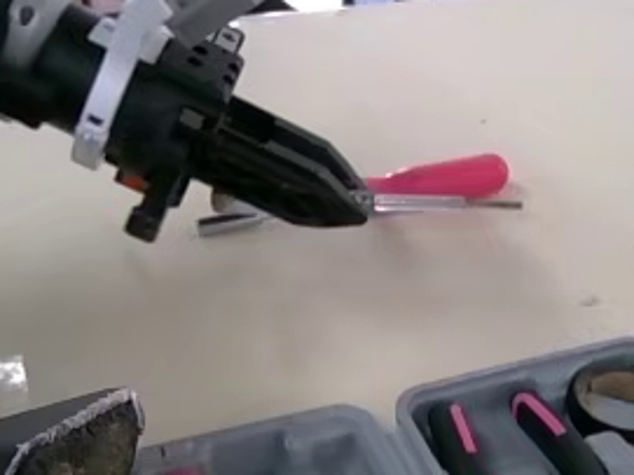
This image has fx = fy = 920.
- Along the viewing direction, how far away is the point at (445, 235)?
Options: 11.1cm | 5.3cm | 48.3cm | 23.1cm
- 48.3cm
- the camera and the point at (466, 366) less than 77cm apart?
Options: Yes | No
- Yes
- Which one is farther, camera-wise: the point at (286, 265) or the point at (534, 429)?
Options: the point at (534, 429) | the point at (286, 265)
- the point at (286, 265)
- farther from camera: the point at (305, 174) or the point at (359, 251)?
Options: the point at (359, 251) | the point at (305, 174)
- the point at (359, 251)
